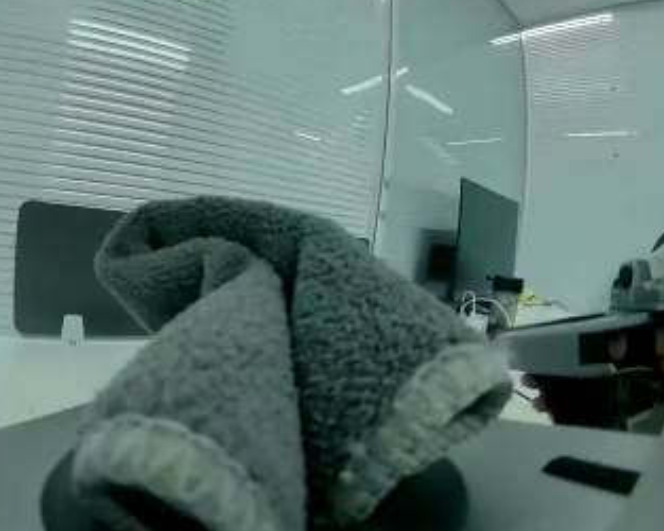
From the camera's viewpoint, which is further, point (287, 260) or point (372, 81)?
point (372, 81)

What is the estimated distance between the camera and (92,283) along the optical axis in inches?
17.78

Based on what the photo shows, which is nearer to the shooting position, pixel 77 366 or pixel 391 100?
pixel 77 366

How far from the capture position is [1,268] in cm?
36.4

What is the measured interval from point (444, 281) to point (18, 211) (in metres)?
1.257

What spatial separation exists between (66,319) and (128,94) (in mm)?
435

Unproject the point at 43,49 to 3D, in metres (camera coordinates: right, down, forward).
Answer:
(-0.485, -0.375, 0.332)

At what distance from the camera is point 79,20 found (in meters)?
0.358

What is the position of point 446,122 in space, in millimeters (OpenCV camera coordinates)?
(450, -522, 1151)

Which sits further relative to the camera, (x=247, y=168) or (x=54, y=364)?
(x=247, y=168)

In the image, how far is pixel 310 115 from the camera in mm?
747

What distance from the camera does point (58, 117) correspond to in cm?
38.4

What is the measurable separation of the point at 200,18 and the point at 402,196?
0.759 metres

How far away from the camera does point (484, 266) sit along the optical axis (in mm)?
1152

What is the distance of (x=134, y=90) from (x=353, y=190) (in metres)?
0.606

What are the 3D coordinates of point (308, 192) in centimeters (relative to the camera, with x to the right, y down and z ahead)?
(-5.4, -18.1, 78.5)

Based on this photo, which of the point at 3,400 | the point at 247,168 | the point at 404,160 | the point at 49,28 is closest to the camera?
the point at 3,400

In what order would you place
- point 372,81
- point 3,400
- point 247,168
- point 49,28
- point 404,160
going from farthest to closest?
point 404,160, point 372,81, point 247,168, point 49,28, point 3,400

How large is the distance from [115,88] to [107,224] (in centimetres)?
26.3

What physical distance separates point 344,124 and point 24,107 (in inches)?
29.38

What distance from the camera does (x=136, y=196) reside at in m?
0.515

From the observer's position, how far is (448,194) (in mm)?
1219

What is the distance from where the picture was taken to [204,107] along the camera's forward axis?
566 millimetres
